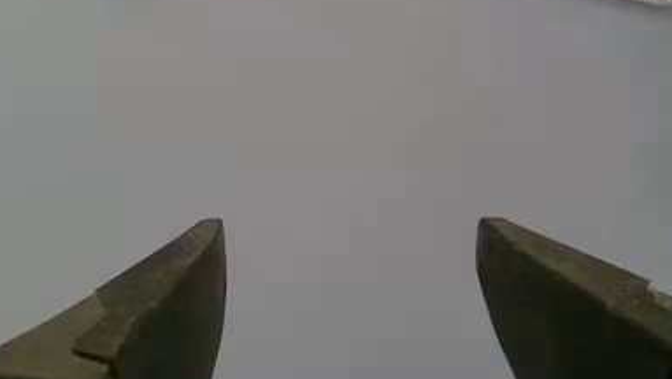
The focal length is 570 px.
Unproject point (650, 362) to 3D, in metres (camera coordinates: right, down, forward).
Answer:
(0.034, 0.018, 0.064)

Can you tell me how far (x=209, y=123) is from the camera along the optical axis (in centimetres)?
26.3

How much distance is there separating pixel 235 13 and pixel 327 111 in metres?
0.088

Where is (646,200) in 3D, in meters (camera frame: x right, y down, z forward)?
(0.140, 0.005, 0.268)

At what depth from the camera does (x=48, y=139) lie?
24.5 cm

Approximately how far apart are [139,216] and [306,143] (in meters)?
0.081

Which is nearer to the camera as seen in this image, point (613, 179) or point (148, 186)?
point (148, 186)

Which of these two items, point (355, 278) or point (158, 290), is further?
point (355, 278)

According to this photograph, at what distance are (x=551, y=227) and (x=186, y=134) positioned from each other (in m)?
0.166

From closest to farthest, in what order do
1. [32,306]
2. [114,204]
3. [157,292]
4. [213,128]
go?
1. [157,292]
2. [32,306]
3. [114,204]
4. [213,128]

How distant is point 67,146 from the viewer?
0.802 ft

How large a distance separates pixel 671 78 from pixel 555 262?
291mm

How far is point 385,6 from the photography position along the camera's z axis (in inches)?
13.03

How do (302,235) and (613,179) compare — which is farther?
(613,179)

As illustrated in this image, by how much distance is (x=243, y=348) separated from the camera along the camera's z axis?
0.667ft

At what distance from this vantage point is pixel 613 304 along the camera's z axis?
0.240ft

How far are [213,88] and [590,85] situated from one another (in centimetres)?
20.0

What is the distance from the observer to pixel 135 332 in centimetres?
6.5

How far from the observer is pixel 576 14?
349 mm

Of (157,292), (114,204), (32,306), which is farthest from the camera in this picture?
(114,204)

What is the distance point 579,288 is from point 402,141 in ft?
0.644

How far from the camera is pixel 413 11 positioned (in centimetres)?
33.2

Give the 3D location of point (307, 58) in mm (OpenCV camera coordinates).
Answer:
(-15, -69, 297)
